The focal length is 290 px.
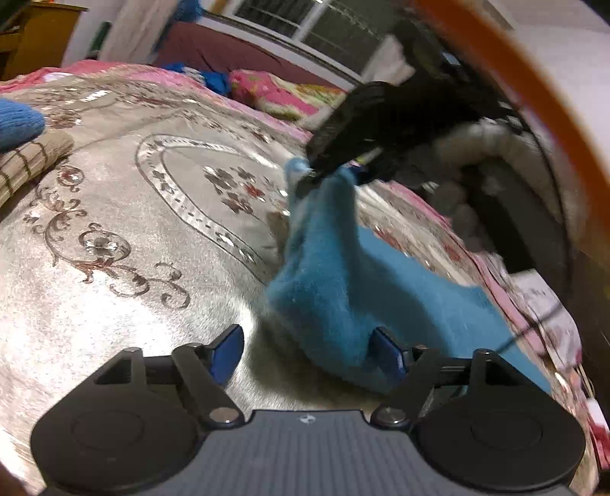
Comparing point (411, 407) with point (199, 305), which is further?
point (199, 305)

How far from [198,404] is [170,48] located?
7.632ft

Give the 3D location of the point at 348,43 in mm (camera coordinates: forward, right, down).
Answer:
(1828, 348, -1861)

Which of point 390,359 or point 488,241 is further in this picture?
point 488,241

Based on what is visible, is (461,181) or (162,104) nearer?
(461,181)

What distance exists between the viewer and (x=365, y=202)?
0.612 metres

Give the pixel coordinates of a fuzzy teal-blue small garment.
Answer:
(343, 282)

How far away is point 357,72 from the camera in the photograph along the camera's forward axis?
1984 millimetres

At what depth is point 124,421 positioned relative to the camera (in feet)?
0.161

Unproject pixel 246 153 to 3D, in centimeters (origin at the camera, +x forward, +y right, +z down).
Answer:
(45.8, -10.5, -19.2)

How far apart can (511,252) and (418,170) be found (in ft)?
0.279

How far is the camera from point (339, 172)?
0.213 metres

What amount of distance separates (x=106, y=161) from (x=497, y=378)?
0.329 metres

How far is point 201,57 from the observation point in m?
1.514

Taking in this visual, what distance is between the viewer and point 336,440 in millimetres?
52

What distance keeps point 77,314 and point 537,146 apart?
0.258 meters

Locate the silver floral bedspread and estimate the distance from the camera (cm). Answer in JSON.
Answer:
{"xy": [114, 214], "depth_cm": 17.5}

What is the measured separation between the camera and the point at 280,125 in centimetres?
94.9

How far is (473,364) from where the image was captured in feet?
0.259
